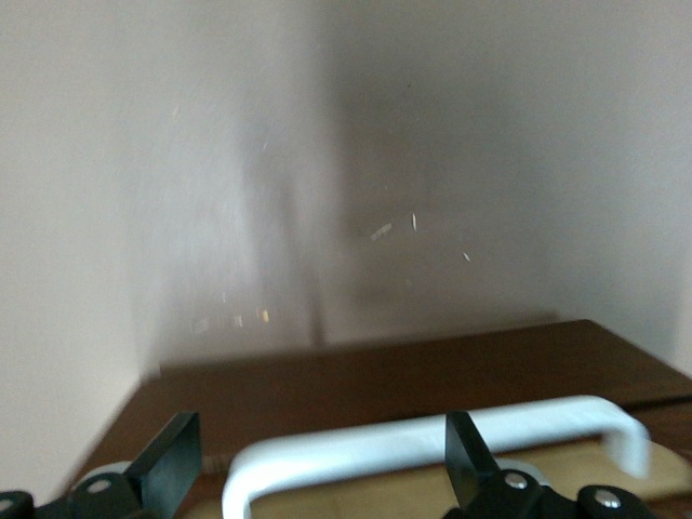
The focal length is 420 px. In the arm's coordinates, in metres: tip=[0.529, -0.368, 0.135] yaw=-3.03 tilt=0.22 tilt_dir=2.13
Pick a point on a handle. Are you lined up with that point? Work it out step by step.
Handle: pixel (304, 460)
Spot straight below the gripper: (315, 295)
Error right in the picture ≈ -0.008 m
Error up in the picture ≈ -0.009 m
Picture right, in the arm's axes = (cos(yaw), sin(yaw)) = (cos(-3.03), sin(-3.03)) = (-0.994, -0.111)
Picture up, in the arm's axes = (-sin(yaw), cos(yaw)) = (0.111, -0.994)
Move = error right × picture right + error up × picture up = -0.008 × (-0.994, -0.111) + (-0.009) × (0.111, -0.994) = (0.007, 0.010) m
Target = tip + move = (0.529, -0.368) + (0.007, 0.010) = (0.536, -0.358) m
Length of the move = √(0.007² + 0.010²) = 0.012 m
Lined up (within 0.02 m)? 0.012 < 0.02, so yes
